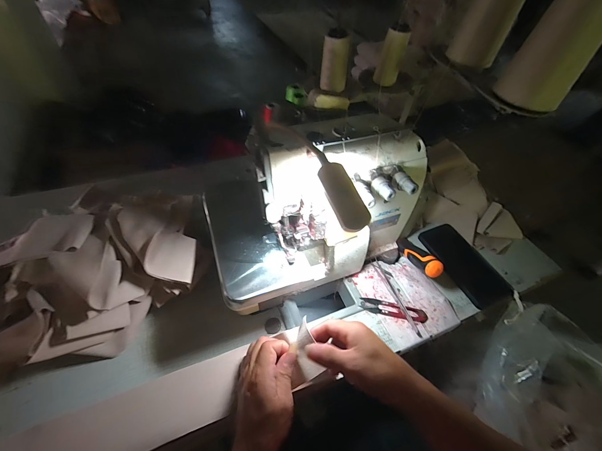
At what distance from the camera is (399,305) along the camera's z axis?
1.413 feet

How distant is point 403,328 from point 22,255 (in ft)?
1.806

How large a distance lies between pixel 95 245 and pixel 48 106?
1.781 metres

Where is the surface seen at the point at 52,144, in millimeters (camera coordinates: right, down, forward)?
(-1447, -470, 1533)

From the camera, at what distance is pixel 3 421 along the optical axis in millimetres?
304

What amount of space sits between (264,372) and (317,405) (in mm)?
344

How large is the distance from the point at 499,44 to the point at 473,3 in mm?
85

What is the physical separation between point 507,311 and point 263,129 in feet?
1.709

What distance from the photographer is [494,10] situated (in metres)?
0.435

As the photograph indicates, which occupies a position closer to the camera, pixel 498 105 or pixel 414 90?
pixel 498 105

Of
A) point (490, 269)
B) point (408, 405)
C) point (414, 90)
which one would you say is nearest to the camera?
point (408, 405)

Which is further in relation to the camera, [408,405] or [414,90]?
[414,90]

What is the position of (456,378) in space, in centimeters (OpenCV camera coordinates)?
(30.0, 29.6, 50.9)

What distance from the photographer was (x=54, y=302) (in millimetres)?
327

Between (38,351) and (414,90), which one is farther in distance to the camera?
(414,90)

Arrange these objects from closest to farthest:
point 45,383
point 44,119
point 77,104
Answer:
point 45,383, point 44,119, point 77,104

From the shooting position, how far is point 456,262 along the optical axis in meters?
0.546

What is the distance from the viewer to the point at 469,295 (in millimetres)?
455

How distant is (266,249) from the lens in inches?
14.36

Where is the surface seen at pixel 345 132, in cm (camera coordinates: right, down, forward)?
(5.9, -12.3, 34.8)

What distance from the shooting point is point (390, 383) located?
252mm

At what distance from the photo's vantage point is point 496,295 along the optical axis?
19.19 inches

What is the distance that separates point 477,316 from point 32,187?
6.625ft
